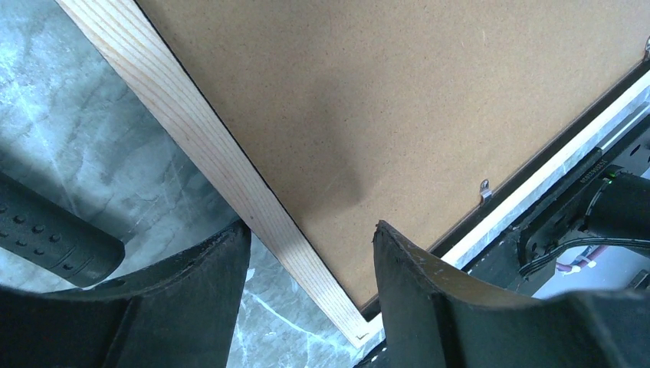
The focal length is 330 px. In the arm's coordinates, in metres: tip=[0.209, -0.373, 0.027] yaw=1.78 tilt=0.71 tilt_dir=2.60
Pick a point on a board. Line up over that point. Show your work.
Board: pixel (398, 100)
Where the gripper would land: (305, 220)
Error right in the picture ~ 0.046 m
Error up in the picture ~ 0.052 m
Picture right, in the arm's axes = (cos(yaw), sin(yaw)) = (cos(1.78), sin(1.78)) = (-0.208, 0.978)
Picture up, in the arm's axes = (-sin(yaw), cos(yaw)) = (-0.978, -0.208)
Move = error right * picture right + error up * picture up = 0.046 * (-0.208, 0.978) + 0.052 * (-0.978, -0.208) = (-0.060, 0.034) m
Target = tip + move = (0.209, -0.373) + (-0.060, 0.034) = (0.149, -0.339) m
Length of the move = sqrt((-0.060)**2 + 0.034**2) = 0.069 m
Lined up to begin with (within 0.02 m)? 0.069 >= 0.02, so no
